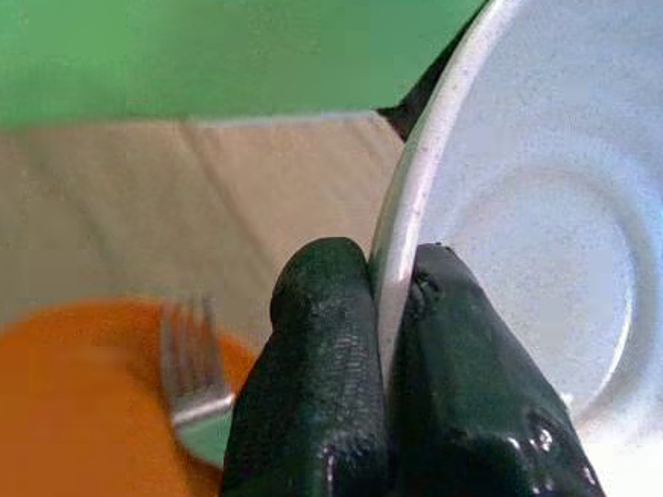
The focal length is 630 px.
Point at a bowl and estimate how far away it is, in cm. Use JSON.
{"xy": [593, 242], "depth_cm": 14.5}
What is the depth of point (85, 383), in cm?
23.8
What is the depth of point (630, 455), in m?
0.15
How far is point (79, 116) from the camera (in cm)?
30.3
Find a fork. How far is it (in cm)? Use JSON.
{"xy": [198, 370], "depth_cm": 26.0}
